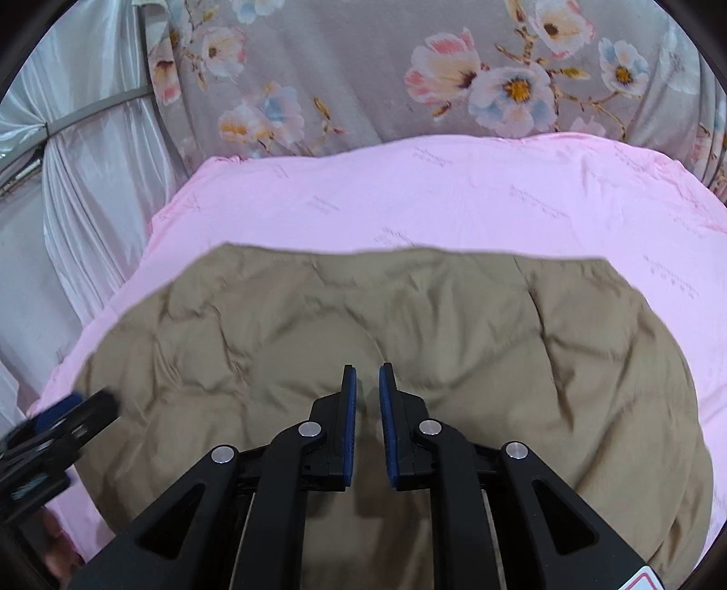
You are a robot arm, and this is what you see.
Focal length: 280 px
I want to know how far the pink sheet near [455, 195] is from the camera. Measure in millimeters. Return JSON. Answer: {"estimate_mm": 383}
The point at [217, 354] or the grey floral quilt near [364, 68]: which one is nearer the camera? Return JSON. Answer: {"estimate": "point at [217, 354]"}
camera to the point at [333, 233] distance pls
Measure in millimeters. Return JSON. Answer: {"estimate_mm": 375}
